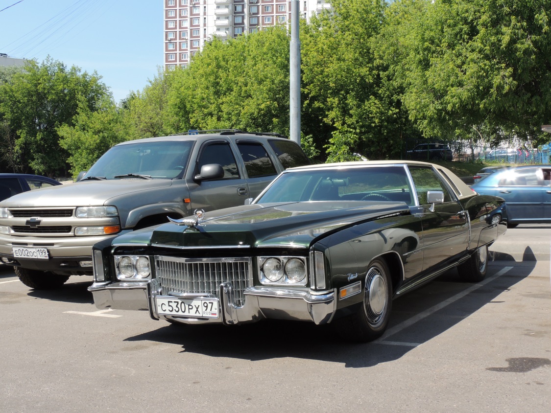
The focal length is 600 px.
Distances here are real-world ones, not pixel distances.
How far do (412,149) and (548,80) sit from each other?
49.2 feet

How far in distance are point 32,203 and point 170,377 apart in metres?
3.85

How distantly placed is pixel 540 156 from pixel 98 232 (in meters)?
42.6

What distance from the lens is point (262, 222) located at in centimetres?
463

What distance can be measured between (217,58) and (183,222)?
5088cm

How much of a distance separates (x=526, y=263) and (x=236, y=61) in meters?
44.7

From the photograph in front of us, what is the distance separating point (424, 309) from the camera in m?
6.11

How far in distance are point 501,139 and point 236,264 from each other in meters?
40.8

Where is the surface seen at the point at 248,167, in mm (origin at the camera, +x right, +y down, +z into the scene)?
(-387, -559, 8648)

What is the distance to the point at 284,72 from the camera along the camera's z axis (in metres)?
43.6

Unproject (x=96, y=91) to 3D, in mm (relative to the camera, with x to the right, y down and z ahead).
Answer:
(-22325, -14404, 75250)

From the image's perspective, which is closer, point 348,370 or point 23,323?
point 348,370

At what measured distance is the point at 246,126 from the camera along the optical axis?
44.9m

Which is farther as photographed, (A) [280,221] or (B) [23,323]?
(B) [23,323]

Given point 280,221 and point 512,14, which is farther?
point 512,14

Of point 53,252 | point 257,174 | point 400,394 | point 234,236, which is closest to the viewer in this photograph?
point 400,394

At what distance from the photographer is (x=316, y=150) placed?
38.3m

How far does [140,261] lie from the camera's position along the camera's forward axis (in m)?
4.95

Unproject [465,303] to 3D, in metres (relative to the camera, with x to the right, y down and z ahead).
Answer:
(2.01, 1.02, 6.36)

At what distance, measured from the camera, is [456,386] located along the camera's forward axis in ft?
12.4

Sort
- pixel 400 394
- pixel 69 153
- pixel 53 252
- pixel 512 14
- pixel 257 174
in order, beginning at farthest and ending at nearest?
pixel 69 153 > pixel 512 14 > pixel 257 174 > pixel 53 252 > pixel 400 394

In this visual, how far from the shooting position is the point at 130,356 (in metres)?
4.71

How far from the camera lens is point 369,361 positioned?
4.37 m
